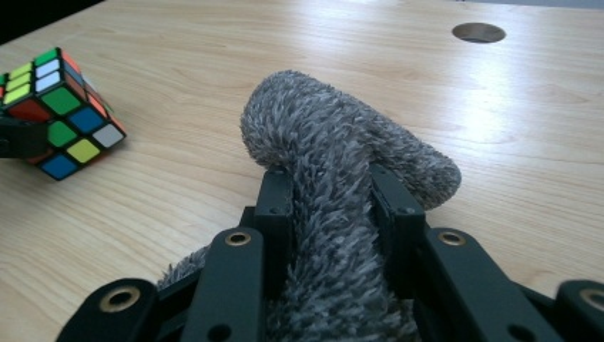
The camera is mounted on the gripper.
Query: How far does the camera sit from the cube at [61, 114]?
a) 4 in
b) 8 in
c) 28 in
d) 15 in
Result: b
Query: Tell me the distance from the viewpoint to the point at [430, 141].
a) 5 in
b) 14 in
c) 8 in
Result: c
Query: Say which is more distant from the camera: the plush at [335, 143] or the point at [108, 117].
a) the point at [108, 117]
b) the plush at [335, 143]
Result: a
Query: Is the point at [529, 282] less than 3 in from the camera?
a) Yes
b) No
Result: b
